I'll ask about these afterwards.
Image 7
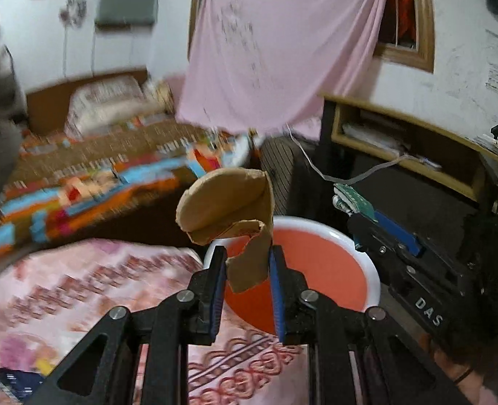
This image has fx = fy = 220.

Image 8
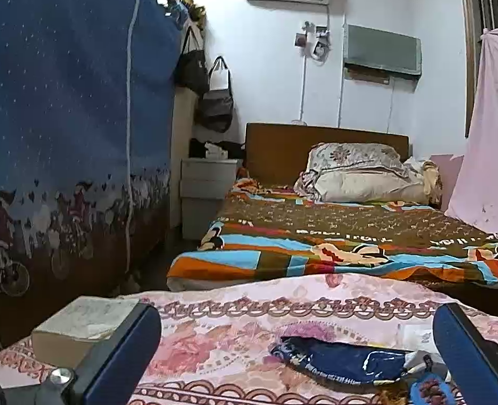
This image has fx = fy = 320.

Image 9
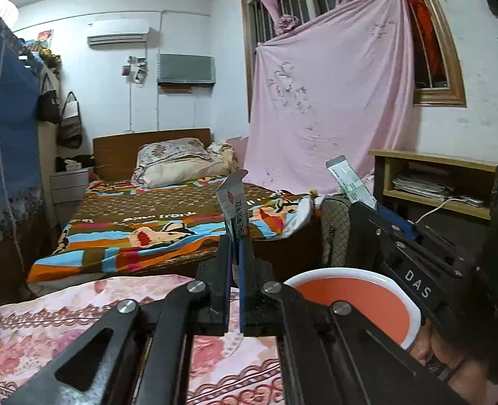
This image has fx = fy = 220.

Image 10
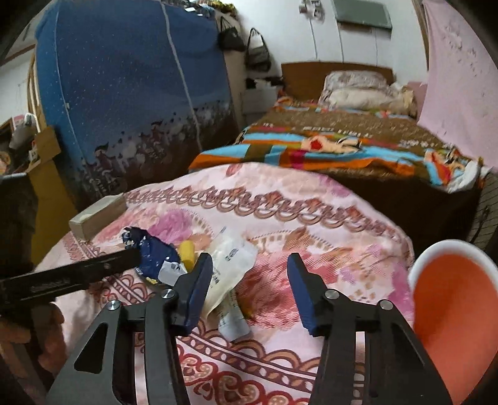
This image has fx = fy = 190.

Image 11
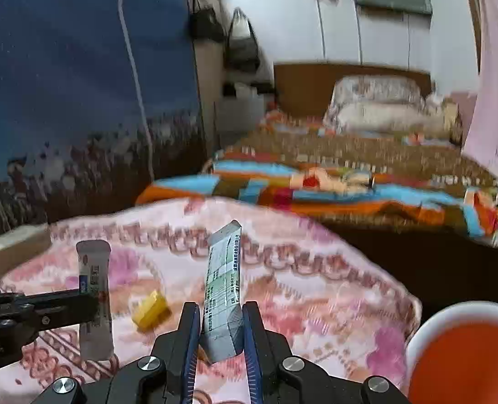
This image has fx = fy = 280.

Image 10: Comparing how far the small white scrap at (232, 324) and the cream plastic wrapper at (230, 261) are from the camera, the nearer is the small white scrap.
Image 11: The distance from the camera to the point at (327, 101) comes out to 2.277 m.
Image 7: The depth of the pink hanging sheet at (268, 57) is 1.092 m.
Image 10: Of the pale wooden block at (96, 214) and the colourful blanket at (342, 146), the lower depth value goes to the pale wooden block.
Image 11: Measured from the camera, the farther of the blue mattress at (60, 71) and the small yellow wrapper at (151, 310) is the blue mattress.
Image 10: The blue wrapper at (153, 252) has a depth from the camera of 0.173 m.
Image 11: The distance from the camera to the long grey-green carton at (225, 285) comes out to 0.121 m.
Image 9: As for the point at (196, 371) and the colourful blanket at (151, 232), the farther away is the colourful blanket at (151, 232).
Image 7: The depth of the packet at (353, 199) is 0.188 m.
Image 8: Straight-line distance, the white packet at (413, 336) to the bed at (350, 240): 0.903 m.
